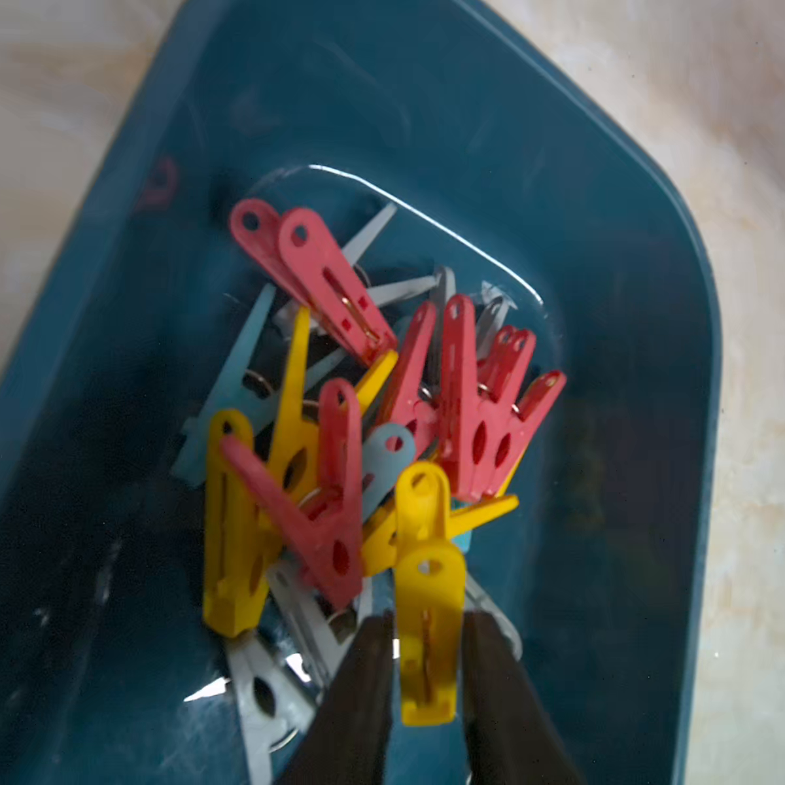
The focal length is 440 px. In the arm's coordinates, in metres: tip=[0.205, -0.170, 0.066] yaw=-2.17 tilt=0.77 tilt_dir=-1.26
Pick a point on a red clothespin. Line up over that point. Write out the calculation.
Red clothespin: pixel (485, 426)
Going straight down, the gripper lands at: (425, 637)
Offset right in the picture: about 0.031 m
Offset up in the picture: about 0.043 m
Picture right, in the arm's axes = (cos(yaw), sin(yaw)) = (cos(-2.17), sin(-2.17)) = (-0.564, -0.826)
Picture up, in the arm's axes = (-sin(yaw), cos(yaw)) = (0.826, -0.564)
Move = offset right * picture right + offset up * picture up = 0.031 * (-0.564, -0.826) + 0.043 * (0.826, -0.564) = (0.018, -0.050) m
Target = tip + move = (0.205, -0.170) + (0.018, -0.050) = (0.223, -0.220) m
Length of the move = sqrt(0.018^2 + (-0.050)^2) = 0.053 m
Lined up before moving (within 0.02 m)? 0.053 >= 0.02, so no
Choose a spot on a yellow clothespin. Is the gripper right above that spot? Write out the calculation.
Yellow clothespin: pixel (428, 574)
Going straight down, the gripper lands at: (425, 637)
Offset right in the picture: about 0.000 m
Offset up in the picture: about 0.013 m
Picture right, in the arm's axes = (cos(yaw), sin(yaw)) = (cos(-2.17), sin(-2.17)) = (-0.564, -0.826)
Picture up, in the arm's axes = (-sin(yaw), cos(yaw)) = (0.826, -0.564)
Move = offset right * picture right + offset up * picture up = 0.000 * (-0.564, -0.826) + 0.013 * (0.826, -0.564) = (0.011, -0.007) m
Target = tip + move = (0.205, -0.170) + (0.011, -0.007) = (0.216, -0.177) m
Length of the move = sqrt(0.011^2 + (-0.007)^2) = 0.013 m
Lined up (within 0.02 m)? 0.013 < 0.02, so yes
